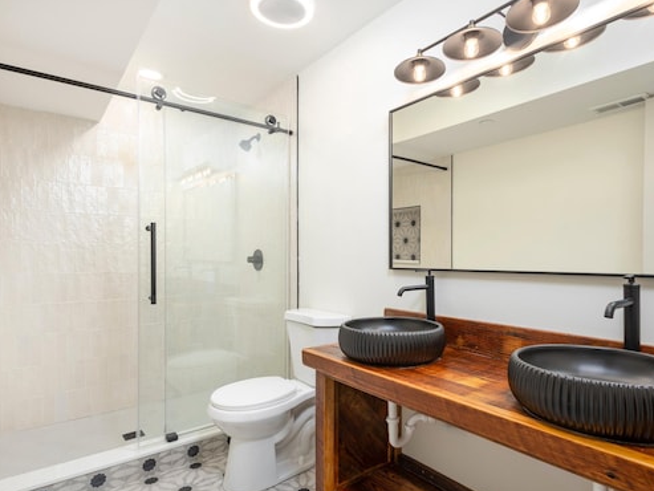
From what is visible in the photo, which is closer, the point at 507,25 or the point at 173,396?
the point at 507,25

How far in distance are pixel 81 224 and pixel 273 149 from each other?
1.44 m

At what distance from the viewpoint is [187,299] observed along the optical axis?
2.32 meters

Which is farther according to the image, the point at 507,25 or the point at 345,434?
the point at 345,434

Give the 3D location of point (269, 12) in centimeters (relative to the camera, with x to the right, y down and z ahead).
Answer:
(-27, -114, 193)

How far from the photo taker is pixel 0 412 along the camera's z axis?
2.50m

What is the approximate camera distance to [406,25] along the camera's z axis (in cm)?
180

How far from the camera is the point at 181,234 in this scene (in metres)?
2.31

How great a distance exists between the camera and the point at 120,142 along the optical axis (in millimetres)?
2902

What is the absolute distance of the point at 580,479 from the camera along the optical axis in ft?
3.69

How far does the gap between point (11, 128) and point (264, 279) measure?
1.86 m

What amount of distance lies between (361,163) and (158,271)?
1315 millimetres

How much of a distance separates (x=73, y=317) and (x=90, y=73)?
1.60m

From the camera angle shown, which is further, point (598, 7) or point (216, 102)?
point (216, 102)

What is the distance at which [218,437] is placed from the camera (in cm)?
230

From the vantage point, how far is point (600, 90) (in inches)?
46.0

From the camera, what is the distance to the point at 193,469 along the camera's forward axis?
6.61 feet

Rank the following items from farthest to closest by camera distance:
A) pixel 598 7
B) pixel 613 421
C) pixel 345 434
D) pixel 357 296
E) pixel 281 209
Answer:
pixel 281 209, pixel 357 296, pixel 345 434, pixel 598 7, pixel 613 421

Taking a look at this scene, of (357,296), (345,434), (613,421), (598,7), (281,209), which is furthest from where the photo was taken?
(281,209)

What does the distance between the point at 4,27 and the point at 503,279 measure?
92.2 inches

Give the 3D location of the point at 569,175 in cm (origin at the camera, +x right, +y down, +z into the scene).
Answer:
(82, -23, 124)

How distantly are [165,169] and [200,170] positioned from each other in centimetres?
20

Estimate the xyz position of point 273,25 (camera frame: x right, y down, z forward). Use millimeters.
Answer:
(-272, -1151, 2063)
